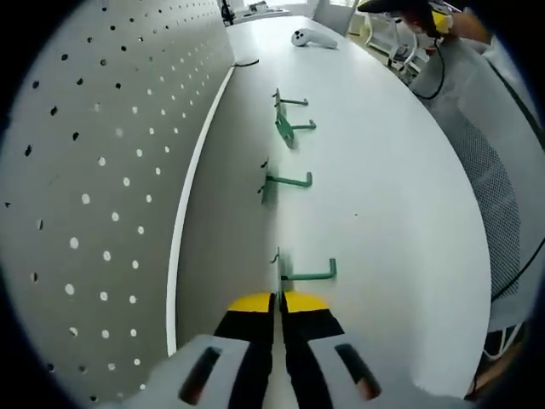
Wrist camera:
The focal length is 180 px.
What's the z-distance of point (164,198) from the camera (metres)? Depth: 0.136m.
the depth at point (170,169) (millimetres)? About 144mm.
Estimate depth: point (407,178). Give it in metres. Point (407,178) sits about 0.146m away.
